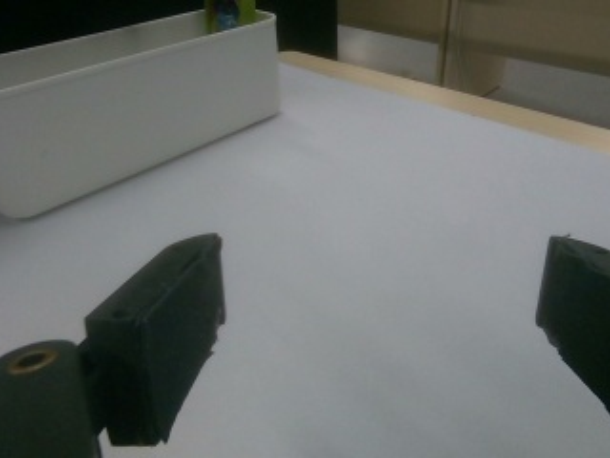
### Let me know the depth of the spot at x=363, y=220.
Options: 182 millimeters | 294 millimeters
294 millimeters

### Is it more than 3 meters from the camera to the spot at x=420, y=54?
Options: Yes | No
No

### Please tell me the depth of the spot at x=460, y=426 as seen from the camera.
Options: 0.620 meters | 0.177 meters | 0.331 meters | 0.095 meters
0.177 meters

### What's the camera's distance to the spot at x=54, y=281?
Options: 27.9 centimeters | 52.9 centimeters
27.9 centimeters

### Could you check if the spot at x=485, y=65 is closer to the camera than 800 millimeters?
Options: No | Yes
No

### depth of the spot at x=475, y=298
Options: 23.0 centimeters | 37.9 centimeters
23.0 centimeters

